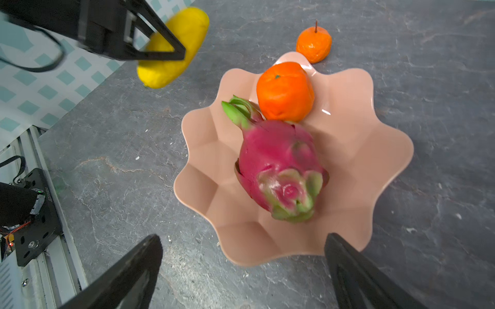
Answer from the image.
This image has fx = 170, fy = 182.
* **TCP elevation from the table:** 133 mm
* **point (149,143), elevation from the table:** 0 mm
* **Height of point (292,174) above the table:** 95 mm
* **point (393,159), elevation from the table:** 62 mm
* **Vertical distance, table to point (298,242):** 47 mm
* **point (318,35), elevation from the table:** 41 mm
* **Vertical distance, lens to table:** 236 mm
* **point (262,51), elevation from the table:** 0 mm
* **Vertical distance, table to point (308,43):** 37 mm
